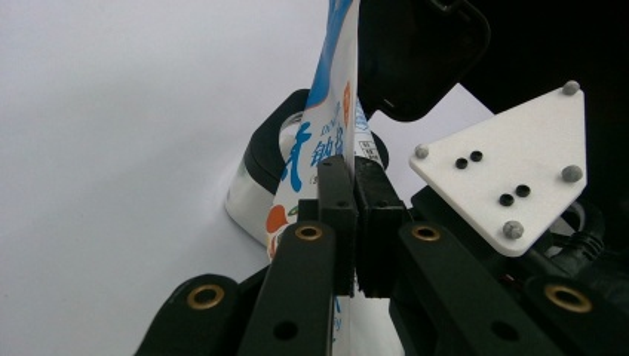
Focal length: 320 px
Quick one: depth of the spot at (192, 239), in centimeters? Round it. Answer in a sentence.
The distance between the lens and the spot at (192, 239) is 21 cm.
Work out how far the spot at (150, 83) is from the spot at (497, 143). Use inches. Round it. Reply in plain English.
Straight-line distance, the spot at (150, 83) to the spot at (497, 143): 10 in.
